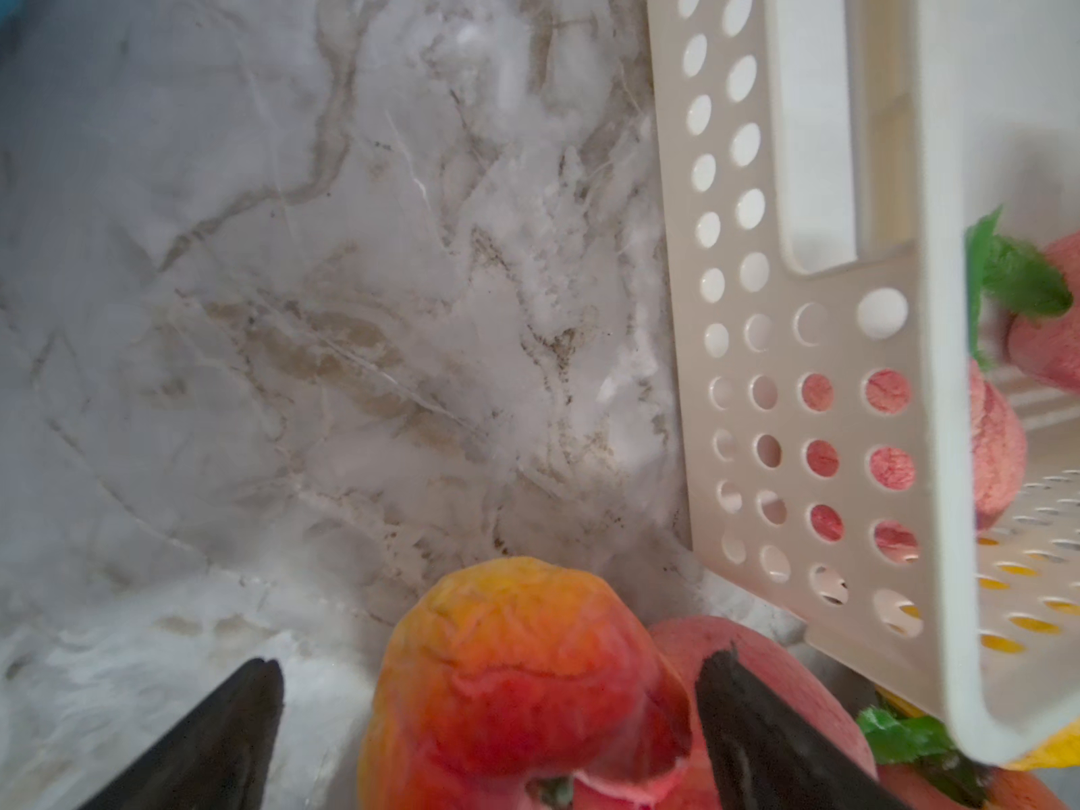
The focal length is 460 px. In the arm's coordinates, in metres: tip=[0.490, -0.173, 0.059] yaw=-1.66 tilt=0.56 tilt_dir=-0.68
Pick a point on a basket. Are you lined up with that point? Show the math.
Basket: at (796, 420)
Going straight down, the gripper lands at: (490, 679)
Gap right in the image ~ 0.076 m
Gap up in the image ~ 0.050 m
Image right, in the arm's axes = (cos(yaw), sin(yaw)) = (cos(-1.66), sin(-1.66)) = (-0.089, -0.996)
Image up, in the arm's axes = (-sin(yaw), cos(yaw)) = (0.996, -0.089)
Move = gap right * image right + gap up * image up = 0.076 * (-0.089, -0.996) + 0.050 * (0.996, -0.089) = (0.043, -0.080) m
Target = tip + move = (0.490, -0.173) + (0.043, -0.080) = (0.533, -0.253) m
Distance to move = sqrt(0.043**2 + (-0.080)**2) = 0.091 m
Lined up (within 0.02 m)? 0.091 >= 0.02, so no
